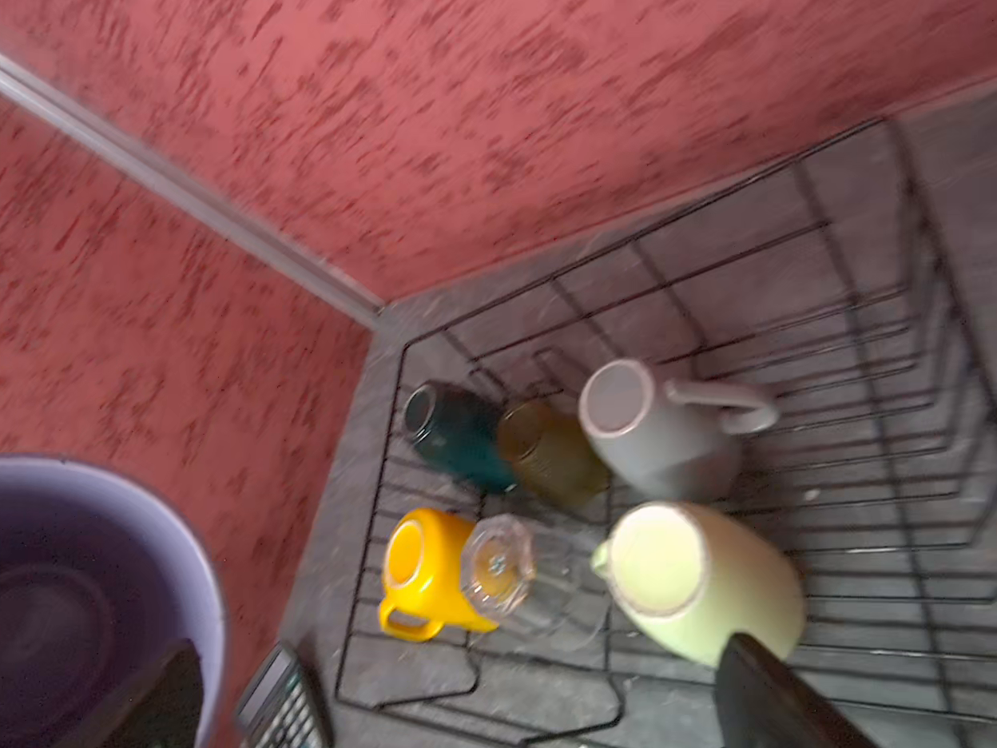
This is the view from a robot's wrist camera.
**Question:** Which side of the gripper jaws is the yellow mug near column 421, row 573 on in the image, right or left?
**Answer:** left

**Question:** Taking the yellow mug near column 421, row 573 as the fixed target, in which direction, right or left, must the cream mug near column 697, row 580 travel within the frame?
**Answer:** left

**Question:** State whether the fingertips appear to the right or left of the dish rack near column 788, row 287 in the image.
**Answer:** left

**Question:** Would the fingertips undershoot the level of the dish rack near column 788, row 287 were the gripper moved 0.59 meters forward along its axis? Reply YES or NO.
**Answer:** NO

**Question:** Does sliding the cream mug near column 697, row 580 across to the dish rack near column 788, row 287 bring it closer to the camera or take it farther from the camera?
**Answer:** farther

